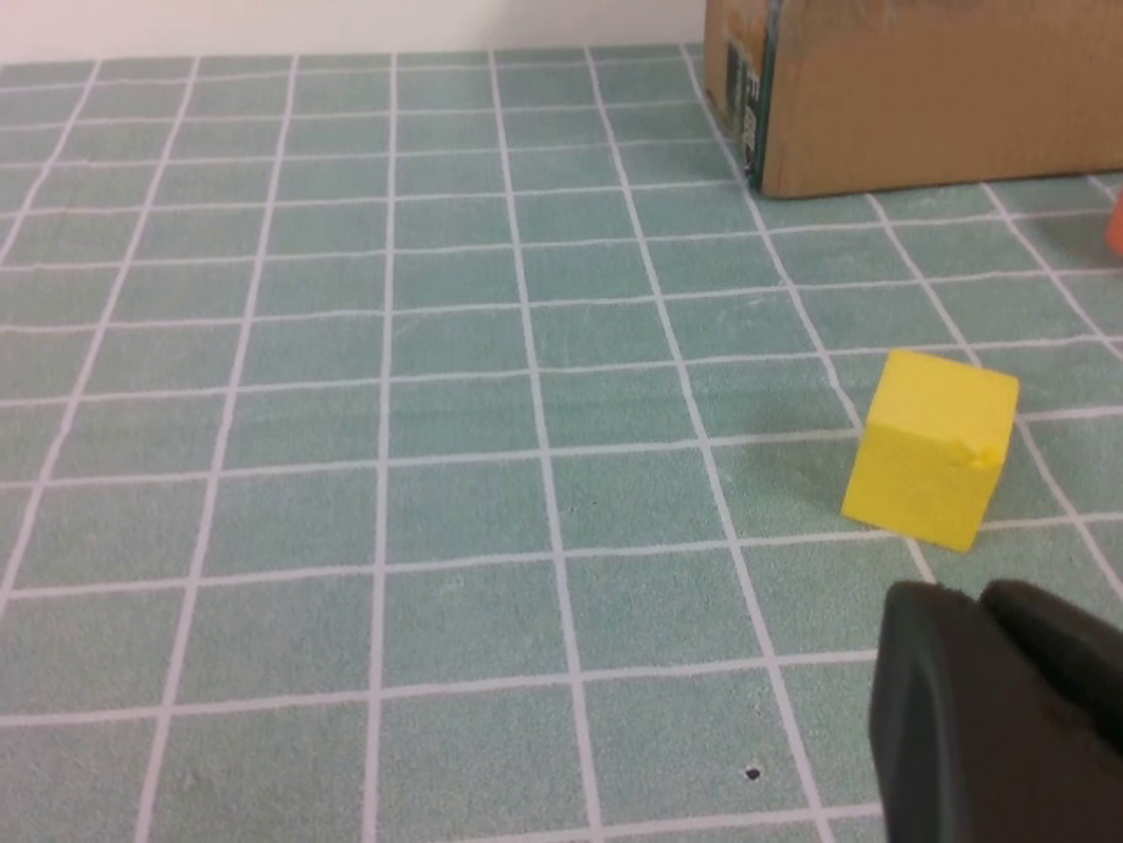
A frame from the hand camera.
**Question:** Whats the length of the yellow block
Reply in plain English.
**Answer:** It comes to about 49 millimetres.

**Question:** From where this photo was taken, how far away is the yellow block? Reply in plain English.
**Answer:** Its depth is about 273 millimetres.

